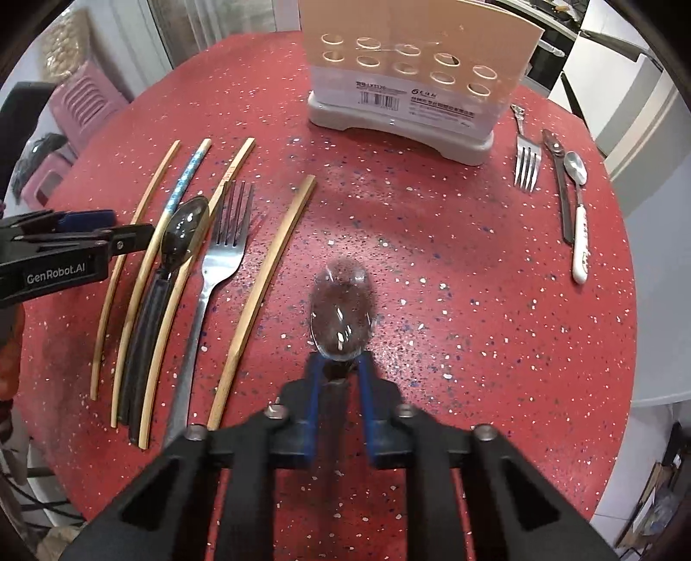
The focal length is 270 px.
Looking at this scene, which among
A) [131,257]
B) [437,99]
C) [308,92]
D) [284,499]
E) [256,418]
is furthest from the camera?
[308,92]

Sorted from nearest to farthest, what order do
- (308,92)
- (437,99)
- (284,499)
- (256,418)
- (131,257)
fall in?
1. (256,418)
2. (284,499)
3. (437,99)
4. (131,257)
5. (308,92)

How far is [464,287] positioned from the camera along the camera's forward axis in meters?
0.142

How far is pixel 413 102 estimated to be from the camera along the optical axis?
0.463 feet

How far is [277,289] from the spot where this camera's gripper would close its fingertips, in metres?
0.054

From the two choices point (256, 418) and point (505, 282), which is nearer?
point (256, 418)

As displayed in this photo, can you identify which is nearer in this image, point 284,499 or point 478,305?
point 284,499

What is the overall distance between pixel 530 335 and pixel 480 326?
3.9 centimetres

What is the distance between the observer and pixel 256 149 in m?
0.182

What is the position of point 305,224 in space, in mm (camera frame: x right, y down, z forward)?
(-20, -43, 156)

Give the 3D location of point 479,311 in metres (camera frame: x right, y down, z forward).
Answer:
(0.080, 0.009, 0.137)

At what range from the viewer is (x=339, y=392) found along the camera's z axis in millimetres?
125

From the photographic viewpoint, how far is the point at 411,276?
0.144 meters

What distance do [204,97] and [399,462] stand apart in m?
0.379

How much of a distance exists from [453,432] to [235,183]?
0.191 metres

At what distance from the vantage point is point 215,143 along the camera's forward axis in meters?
0.189

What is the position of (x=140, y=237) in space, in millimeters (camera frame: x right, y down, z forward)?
(-128, -37, 134)

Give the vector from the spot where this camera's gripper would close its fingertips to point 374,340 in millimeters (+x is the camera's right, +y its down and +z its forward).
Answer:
(17, -13, 4)

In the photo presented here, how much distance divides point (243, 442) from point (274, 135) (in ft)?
0.706

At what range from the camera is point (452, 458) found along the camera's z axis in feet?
0.207

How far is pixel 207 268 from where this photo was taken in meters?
0.145

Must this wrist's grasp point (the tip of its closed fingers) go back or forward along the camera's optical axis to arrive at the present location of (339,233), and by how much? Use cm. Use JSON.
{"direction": "forward", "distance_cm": 2.5}

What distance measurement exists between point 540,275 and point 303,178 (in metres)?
0.177

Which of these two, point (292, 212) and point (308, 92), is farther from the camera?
point (308, 92)

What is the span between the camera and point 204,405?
0.401 ft

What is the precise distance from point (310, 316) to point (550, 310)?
15.5 centimetres

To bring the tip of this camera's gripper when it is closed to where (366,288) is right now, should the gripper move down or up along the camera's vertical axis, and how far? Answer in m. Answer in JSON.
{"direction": "up", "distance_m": 0.040}
